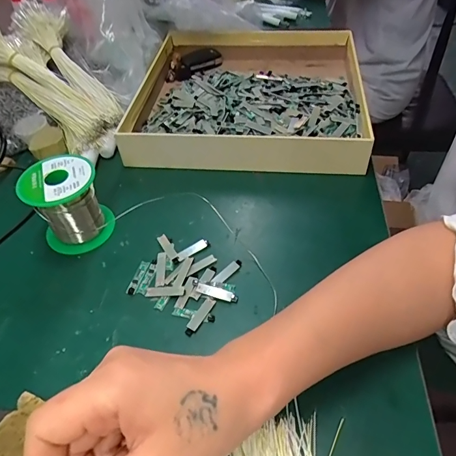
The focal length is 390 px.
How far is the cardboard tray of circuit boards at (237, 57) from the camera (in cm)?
52.7
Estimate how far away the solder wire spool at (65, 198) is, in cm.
36.7
